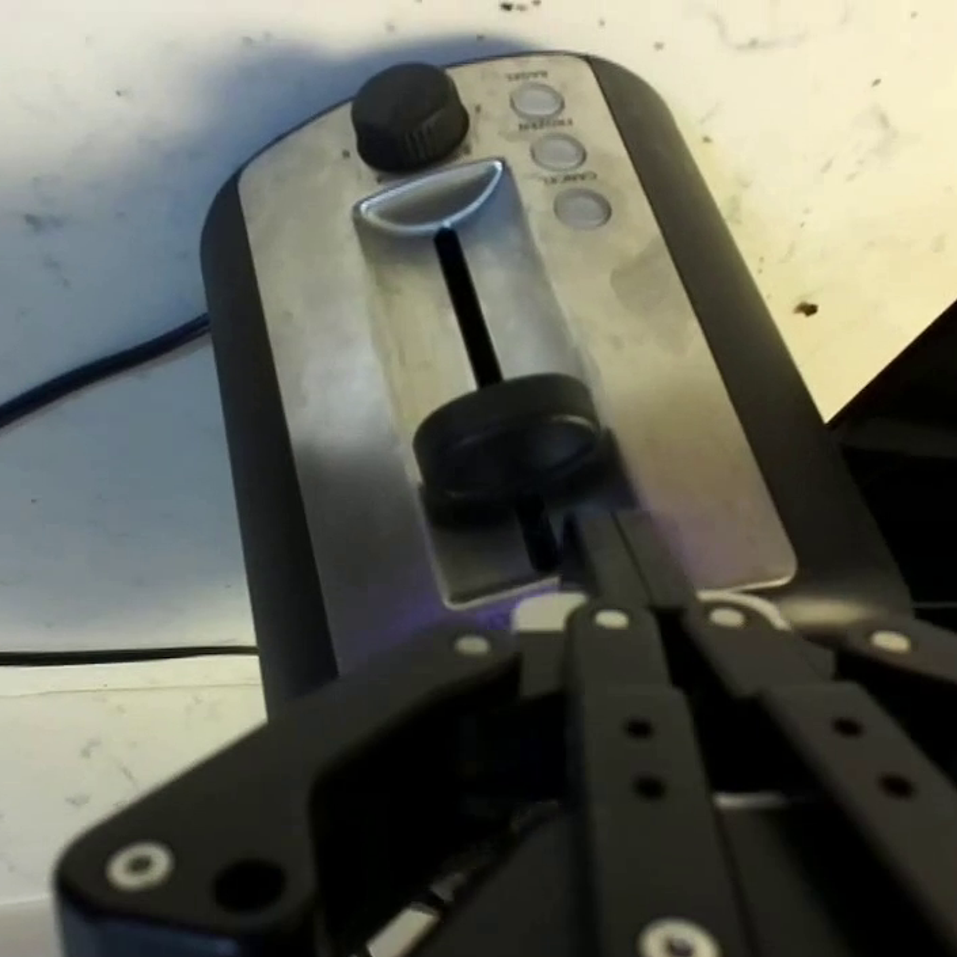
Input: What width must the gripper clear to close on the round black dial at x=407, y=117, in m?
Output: 0.026
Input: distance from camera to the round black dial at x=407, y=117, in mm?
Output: 231
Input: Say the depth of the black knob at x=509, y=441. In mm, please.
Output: 189
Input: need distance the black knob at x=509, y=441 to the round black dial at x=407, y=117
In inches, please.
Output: 3.6
